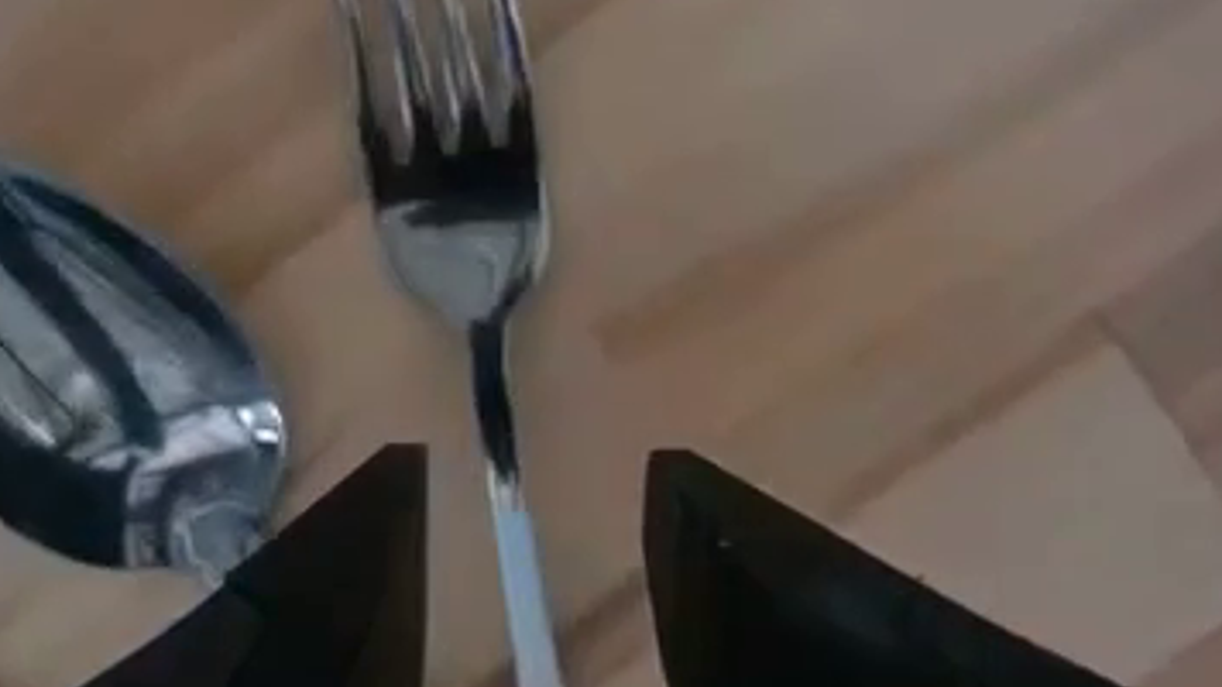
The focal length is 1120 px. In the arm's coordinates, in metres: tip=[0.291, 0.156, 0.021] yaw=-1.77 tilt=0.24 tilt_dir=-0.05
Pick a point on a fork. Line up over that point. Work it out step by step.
Fork: at (461, 273)
Spot straight below the gripper: (542, 442)
Error right in the picture: about -0.009 m
Error up in the picture: about 0.022 m
Picture right, in the arm's axes = (cos(yaw), sin(yaw)) = (cos(-1.77), sin(-1.77)) = (-0.198, -0.980)
Picture up, in the arm's axes = (-sin(yaw), cos(yaw)) = (0.980, -0.198)
Move = error right * picture right + error up * picture up = -0.009 * (-0.198, -0.980) + 0.022 * (0.980, -0.198) = (0.023, 0.004) m
Goal = tip + move = (0.291, 0.156) + (0.023, 0.004) = (0.314, 0.160) m
Distance to move = sqrt(0.023^2 + 0.004^2) = 0.023 m
Lined up already (within 0.02 m)? 0.023 >= 0.02, so no
